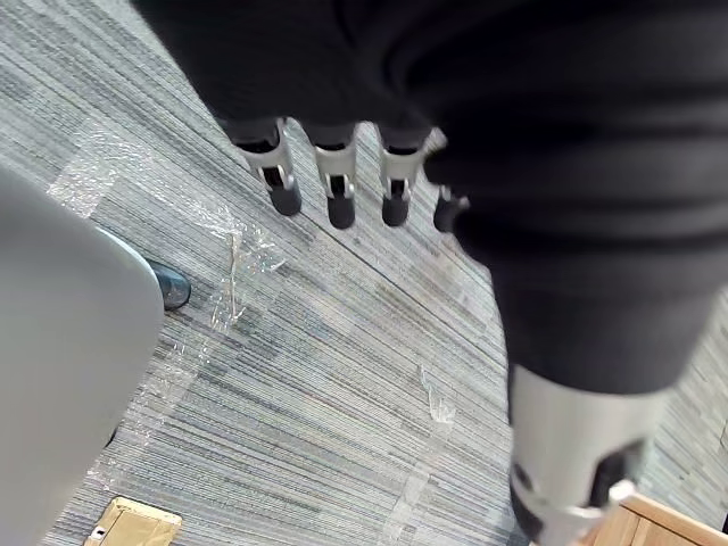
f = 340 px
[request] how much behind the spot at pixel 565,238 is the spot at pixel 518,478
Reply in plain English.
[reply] by 39 mm
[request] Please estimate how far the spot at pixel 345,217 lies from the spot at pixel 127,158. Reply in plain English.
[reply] Just about 460 mm.
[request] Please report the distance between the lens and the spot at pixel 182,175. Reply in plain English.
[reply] It's about 521 mm away.
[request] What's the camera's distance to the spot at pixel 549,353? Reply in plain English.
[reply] It's roughly 64 mm from the lens.
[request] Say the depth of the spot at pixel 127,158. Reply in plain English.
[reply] Estimated at 489 mm.
